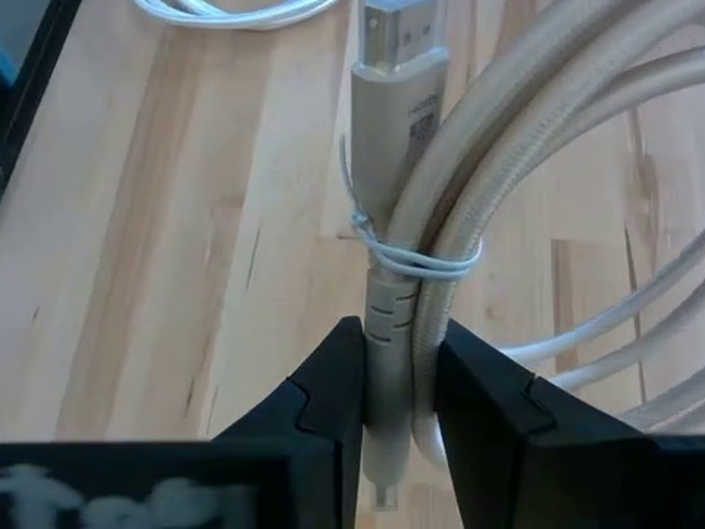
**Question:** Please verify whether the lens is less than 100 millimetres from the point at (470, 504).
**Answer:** Yes

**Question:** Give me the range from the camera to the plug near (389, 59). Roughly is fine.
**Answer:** About 78 millimetres

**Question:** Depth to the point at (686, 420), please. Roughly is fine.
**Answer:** About 208 millimetres

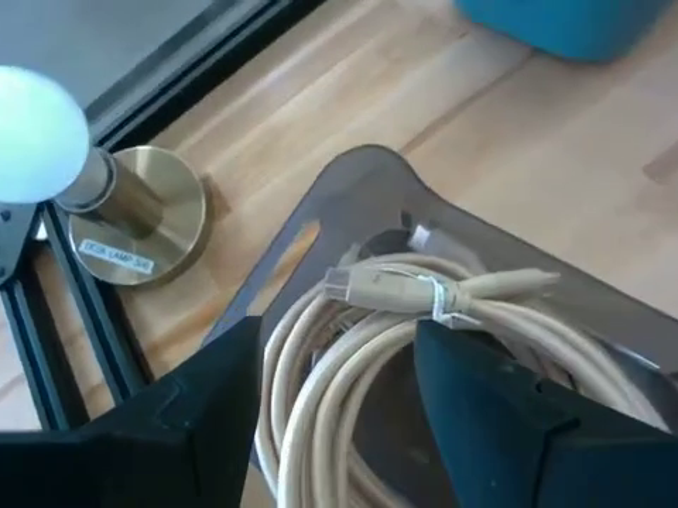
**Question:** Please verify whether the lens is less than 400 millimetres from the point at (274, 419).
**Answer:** Yes

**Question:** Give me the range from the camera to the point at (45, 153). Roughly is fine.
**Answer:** About 199 millimetres

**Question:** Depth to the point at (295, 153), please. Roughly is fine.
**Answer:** About 319 millimetres

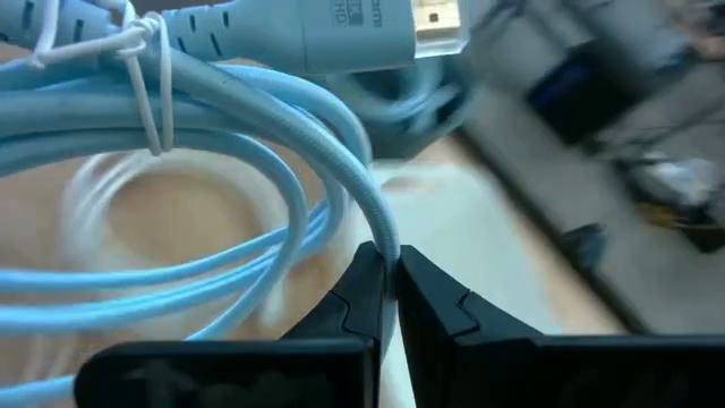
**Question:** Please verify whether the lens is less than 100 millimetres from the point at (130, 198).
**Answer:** No

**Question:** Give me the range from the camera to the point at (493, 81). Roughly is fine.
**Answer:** About 2711 millimetres

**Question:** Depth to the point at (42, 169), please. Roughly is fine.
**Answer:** About 246 millimetres

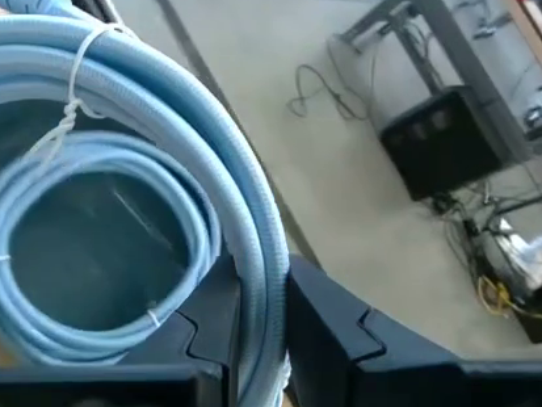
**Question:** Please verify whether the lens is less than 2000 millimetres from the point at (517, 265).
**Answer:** No

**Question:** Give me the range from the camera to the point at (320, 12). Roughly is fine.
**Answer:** About 2947 millimetres

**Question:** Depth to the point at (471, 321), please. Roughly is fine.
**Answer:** About 2754 millimetres

